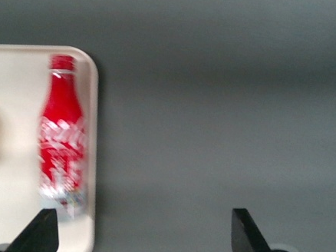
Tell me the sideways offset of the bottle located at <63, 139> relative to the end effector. Maybe 9.9 centimetres left.
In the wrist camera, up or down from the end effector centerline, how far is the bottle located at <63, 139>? Nudge it 0.1 centimetres up.
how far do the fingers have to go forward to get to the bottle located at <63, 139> Estimated 17.4 centimetres.
